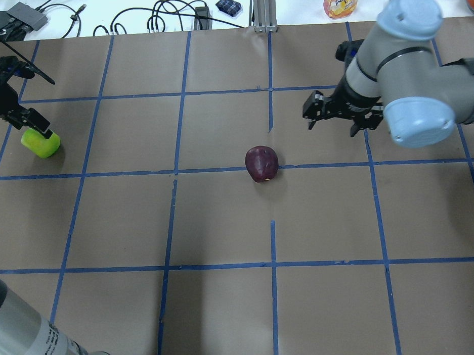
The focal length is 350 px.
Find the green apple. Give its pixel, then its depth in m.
(33, 141), 0.866 m
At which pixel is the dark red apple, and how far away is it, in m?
(261, 162), 0.816 m
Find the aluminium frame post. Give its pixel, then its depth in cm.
(265, 19), 102.3 cm
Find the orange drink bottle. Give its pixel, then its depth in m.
(336, 4), 1.136 m
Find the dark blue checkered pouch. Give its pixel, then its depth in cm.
(227, 5), 120.8 cm
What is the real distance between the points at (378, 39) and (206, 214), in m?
0.546
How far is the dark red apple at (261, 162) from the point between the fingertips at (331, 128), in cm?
17.8
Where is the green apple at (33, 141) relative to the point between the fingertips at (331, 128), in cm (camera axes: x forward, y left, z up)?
12.4, 70.6, -1.5
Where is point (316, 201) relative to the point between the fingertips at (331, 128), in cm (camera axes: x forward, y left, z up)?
9.5, 1.7, -16.2
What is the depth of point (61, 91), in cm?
103.0
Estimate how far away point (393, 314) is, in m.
0.733
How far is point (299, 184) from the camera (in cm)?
86.3
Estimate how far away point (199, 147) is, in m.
0.921
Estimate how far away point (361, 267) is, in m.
0.771
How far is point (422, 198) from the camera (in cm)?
82.9
